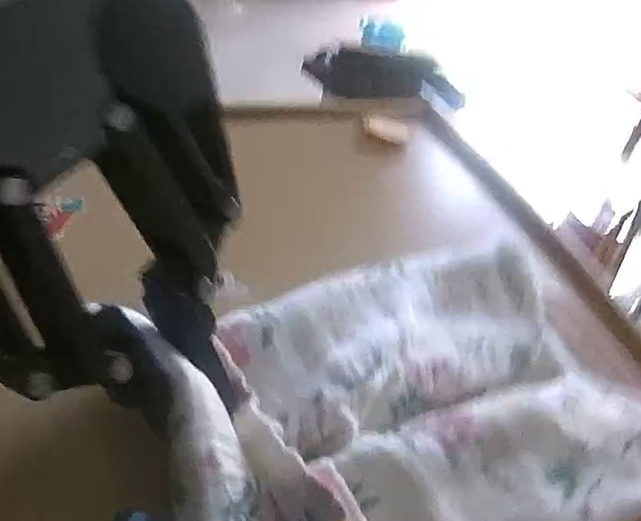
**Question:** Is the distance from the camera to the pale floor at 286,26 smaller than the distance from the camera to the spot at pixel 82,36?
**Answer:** No.

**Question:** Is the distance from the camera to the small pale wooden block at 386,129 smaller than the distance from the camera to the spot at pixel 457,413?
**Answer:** No.

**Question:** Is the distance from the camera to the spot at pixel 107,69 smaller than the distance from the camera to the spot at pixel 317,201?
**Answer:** Yes.

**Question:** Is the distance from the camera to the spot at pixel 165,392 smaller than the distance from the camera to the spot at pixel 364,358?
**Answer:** Yes.

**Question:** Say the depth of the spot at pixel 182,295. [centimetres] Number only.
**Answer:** 20.7

